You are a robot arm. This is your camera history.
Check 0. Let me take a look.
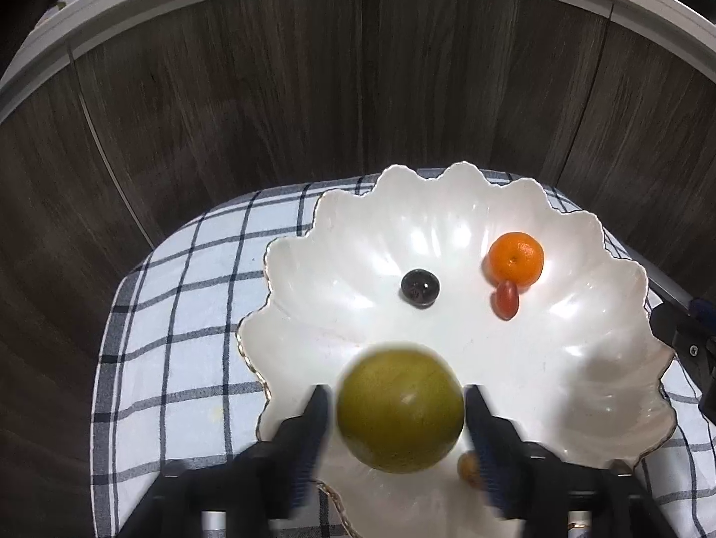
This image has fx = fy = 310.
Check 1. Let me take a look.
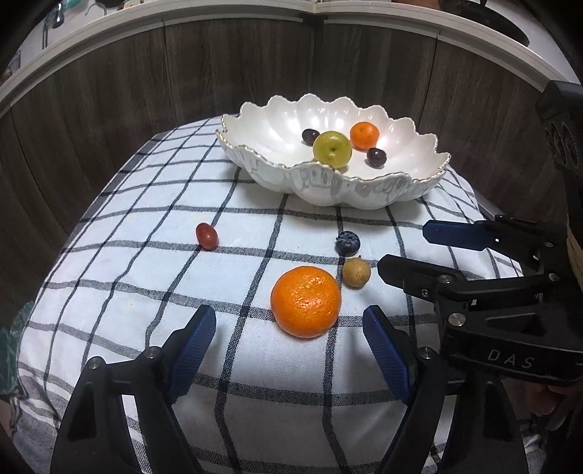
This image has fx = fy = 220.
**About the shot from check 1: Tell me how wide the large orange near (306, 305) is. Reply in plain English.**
Side to side, the width of the large orange near (306, 305) is about 1.7 in.

